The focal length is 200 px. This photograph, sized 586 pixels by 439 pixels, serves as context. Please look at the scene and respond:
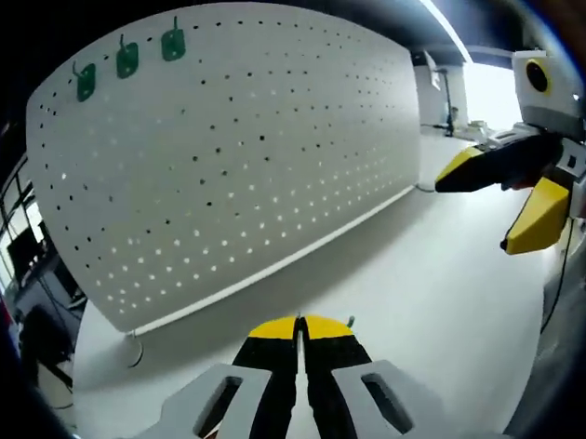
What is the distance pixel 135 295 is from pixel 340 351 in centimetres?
24.6

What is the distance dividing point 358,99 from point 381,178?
15.8cm

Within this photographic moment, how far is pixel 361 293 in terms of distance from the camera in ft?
0.71

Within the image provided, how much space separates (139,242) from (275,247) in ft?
0.58

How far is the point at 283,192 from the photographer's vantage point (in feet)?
0.81

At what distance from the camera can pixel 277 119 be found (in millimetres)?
208

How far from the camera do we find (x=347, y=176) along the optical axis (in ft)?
0.98

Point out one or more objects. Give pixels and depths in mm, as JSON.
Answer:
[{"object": "big white pegboard", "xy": [237, 154], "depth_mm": 199}]

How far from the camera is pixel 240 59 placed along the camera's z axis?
157 mm

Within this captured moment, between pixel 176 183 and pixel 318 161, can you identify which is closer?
pixel 176 183

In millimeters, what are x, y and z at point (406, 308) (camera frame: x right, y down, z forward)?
(126, 99, 179)

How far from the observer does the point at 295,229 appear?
27.6 centimetres

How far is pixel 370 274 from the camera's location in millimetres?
238

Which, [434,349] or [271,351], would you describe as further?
[434,349]

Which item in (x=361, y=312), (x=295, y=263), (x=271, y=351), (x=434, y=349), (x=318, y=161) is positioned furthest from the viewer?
(x=295, y=263)

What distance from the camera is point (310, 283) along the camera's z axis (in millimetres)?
247

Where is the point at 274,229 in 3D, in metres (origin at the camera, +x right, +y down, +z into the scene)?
(-0.024, 0.013, 0.258)

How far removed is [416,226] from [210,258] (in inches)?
13.01
